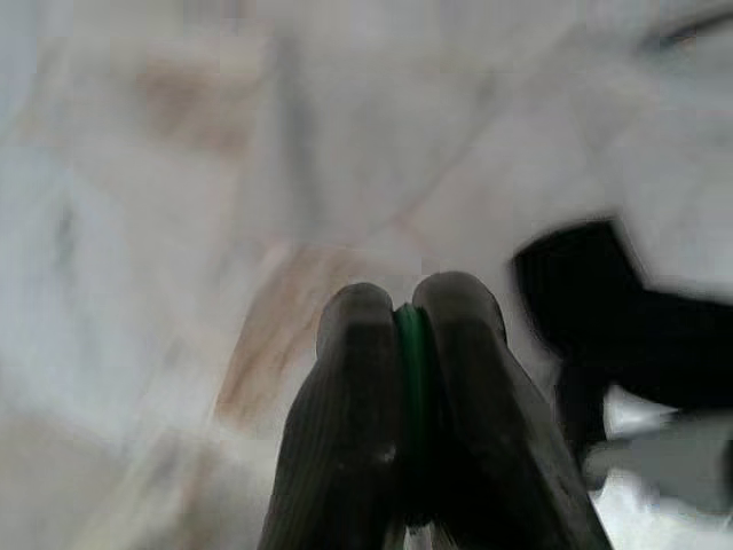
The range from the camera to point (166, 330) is 65.0 cm.
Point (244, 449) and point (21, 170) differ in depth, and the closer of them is point (244, 449).
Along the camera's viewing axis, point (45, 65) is 79.2 cm out.
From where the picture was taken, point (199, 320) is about 65.2 cm away.
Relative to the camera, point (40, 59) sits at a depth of 79.3 cm.
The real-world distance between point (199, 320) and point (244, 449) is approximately 18.9 cm.
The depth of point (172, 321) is 65.2 cm.
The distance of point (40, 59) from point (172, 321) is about 54.3 cm.
